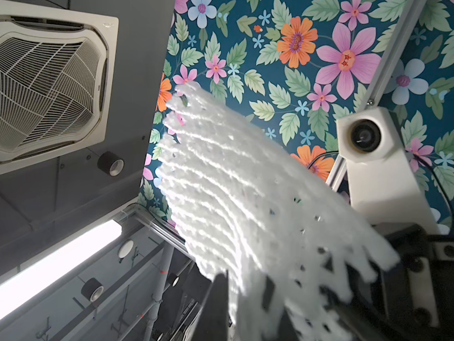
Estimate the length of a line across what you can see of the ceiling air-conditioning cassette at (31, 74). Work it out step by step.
Actual size ≈ 87.2 cm
Edge pixels: (24, 3), (40, 161)
Apparent size = √((40 - 24)² + (161 - 3)²) = 159 px
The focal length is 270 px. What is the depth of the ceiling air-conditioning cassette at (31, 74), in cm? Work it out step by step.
Depth = focal length × actual size / apparent size = 270 × 87.2 / 159 = 148.1 cm
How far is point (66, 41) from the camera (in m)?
1.480
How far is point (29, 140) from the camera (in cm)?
156.9
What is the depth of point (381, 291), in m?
0.147
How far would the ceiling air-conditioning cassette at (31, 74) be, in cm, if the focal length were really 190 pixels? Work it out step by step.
Depth = focal length × actual size / apparent size = 190 × 87.2 / 159 = 104.2 cm
